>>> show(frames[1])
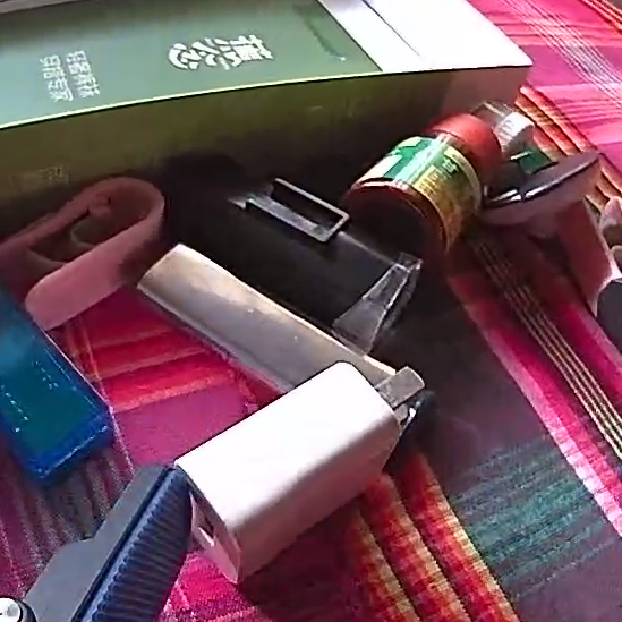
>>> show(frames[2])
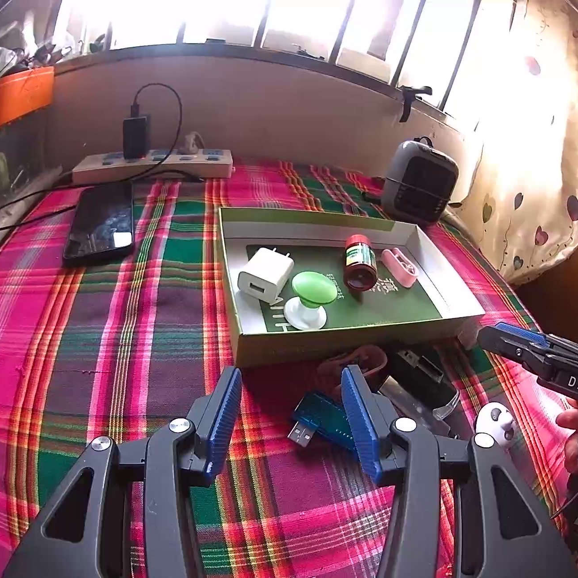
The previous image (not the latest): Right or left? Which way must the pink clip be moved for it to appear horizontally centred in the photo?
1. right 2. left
1.
